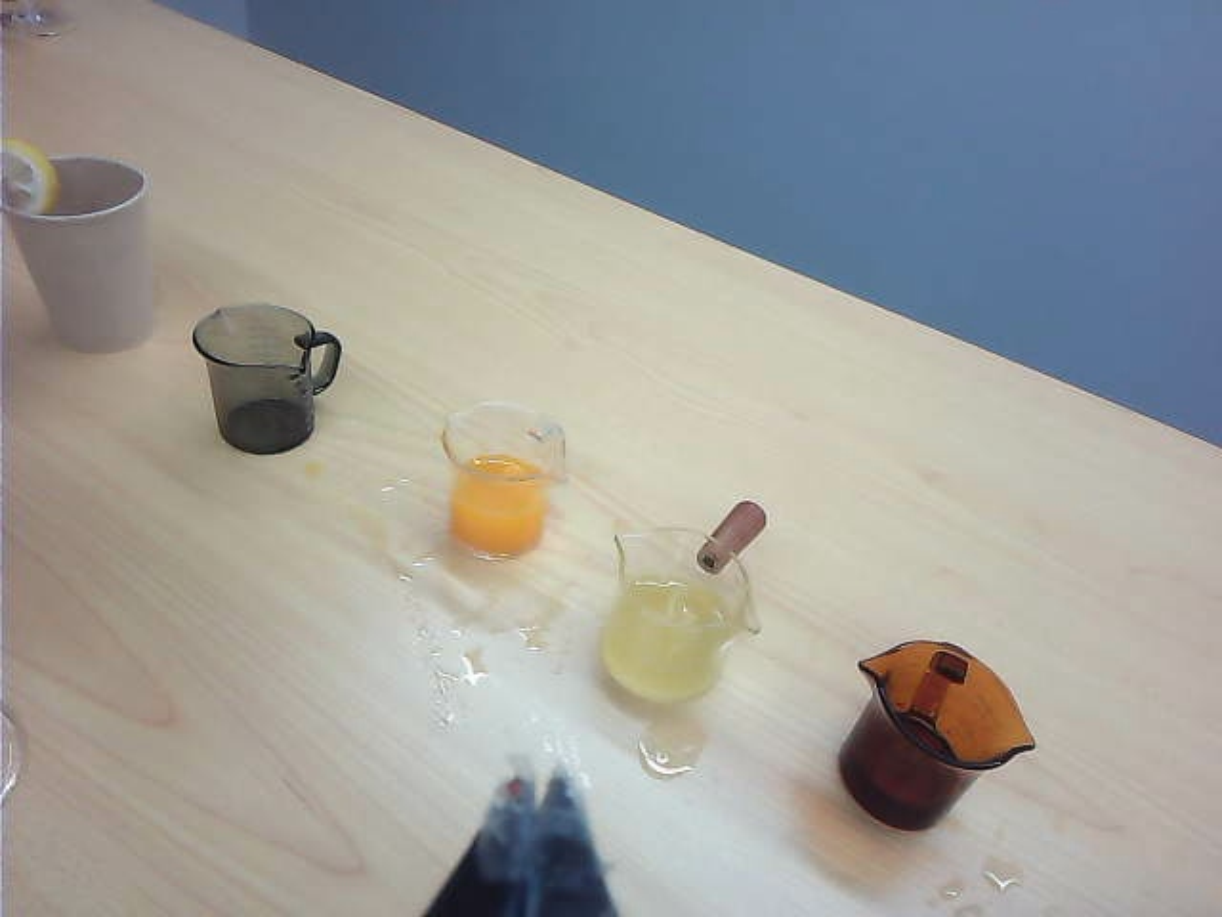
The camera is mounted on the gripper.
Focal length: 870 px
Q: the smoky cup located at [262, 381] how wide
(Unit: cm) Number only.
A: 7.2
